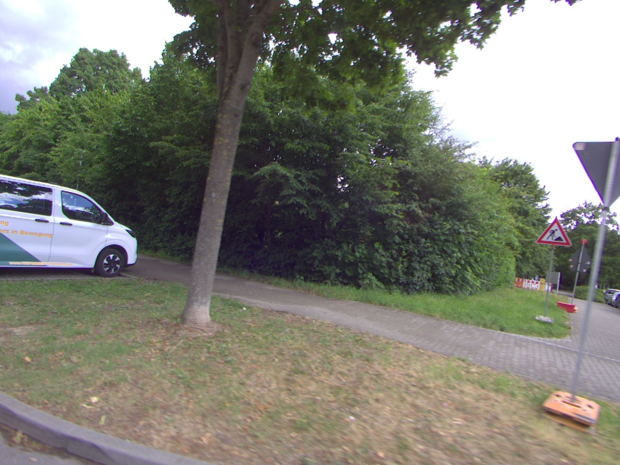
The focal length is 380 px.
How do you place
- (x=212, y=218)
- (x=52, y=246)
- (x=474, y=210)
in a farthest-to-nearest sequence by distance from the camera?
(x=474, y=210) → (x=52, y=246) → (x=212, y=218)

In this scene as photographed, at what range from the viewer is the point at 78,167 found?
2027 cm

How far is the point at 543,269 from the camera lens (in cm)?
3268

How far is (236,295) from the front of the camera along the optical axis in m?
8.97

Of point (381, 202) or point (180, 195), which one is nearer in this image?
point (381, 202)

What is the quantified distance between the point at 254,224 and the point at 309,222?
195 centimetres

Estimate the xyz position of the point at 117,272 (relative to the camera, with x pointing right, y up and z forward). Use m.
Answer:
(-4.70, -0.94, 9.21)

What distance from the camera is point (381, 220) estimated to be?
13.3 m

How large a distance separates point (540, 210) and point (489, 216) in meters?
19.8

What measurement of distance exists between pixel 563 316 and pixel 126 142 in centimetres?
1660

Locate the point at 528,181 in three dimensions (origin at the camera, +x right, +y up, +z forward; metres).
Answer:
(17.50, 3.96, 31.24)

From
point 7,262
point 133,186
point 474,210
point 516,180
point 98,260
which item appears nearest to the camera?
point 7,262

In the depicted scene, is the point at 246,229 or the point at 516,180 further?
the point at 516,180

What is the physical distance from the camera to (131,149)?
13.6m

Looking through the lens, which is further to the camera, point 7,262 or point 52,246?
point 52,246

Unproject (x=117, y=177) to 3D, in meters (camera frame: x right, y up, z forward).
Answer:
(-8.09, 2.22, 15.88)

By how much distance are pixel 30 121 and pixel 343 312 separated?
27723 mm

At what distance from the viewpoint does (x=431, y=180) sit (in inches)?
507

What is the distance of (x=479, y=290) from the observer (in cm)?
1454

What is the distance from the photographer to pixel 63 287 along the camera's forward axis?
23.5 feet

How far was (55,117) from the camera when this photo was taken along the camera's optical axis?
76.1ft

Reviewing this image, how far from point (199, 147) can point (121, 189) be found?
6.47 m

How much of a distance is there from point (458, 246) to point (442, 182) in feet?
7.19
